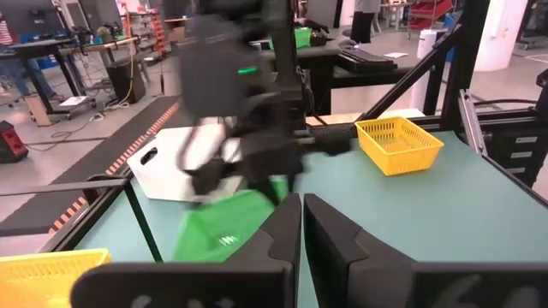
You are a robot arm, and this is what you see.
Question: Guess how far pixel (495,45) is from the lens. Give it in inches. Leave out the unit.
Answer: 132.4

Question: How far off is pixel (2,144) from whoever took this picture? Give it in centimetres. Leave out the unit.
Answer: 247.0

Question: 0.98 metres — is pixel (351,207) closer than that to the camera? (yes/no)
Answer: yes

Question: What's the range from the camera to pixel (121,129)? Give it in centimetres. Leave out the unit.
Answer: 298.9

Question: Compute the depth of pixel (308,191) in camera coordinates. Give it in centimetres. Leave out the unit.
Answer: 49.2

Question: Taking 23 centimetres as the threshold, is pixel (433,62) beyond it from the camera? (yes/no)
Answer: yes

